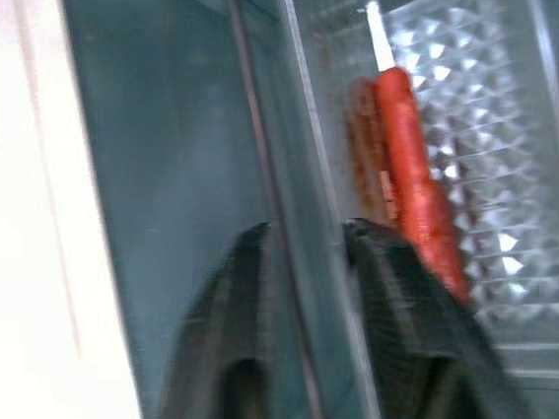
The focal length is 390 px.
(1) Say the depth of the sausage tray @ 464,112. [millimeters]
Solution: 267 millimeters or so.
